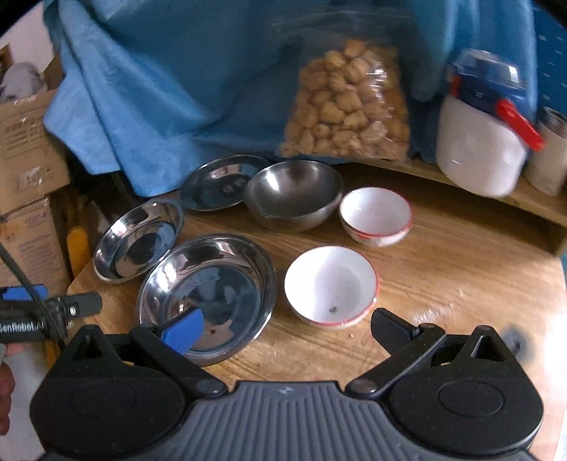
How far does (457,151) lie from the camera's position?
0.761 feet

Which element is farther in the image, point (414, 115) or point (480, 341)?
point (414, 115)

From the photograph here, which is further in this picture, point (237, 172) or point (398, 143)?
point (237, 172)

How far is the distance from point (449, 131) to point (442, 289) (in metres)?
0.178

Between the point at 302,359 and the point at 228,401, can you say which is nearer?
the point at 228,401

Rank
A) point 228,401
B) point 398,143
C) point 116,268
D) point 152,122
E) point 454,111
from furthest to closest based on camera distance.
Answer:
point 152,122 → point 116,268 → point 398,143 → point 454,111 → point 228,401

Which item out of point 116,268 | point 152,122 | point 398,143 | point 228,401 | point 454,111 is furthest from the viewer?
point 152,122

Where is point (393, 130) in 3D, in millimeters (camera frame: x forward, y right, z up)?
(267, 124, 134)

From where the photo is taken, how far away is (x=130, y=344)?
0.251ft

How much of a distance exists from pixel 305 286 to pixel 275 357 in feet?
0.249

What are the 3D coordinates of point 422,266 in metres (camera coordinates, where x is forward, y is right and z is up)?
(0.276, 0.158, -0.024)

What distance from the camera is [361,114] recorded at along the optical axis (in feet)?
0.871

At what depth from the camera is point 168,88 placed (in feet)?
1.196

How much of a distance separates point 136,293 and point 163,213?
0.477 ft

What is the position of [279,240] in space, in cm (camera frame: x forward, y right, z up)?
(33.8, -1.0, 0.6)

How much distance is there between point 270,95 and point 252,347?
1.257 feet

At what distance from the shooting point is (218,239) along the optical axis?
312 millimetres

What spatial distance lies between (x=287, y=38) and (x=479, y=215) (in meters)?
0.388

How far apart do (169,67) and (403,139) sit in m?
0.396

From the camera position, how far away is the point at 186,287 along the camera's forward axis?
0.977 ft

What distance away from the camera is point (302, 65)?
0.975 ft

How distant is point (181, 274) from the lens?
0.308 metres

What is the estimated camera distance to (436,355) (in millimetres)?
74
